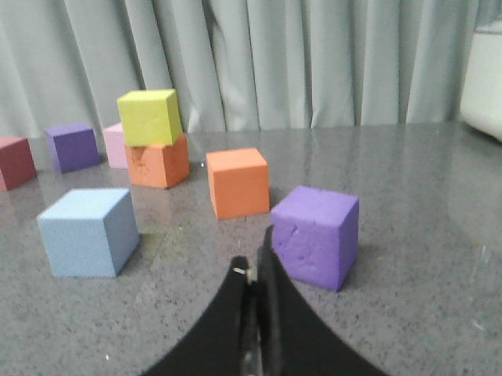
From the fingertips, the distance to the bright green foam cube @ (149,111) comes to 41 cm.
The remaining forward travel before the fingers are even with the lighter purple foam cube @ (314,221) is 17 cm.
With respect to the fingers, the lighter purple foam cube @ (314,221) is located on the right.
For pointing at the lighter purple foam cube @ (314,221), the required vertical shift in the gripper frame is down.
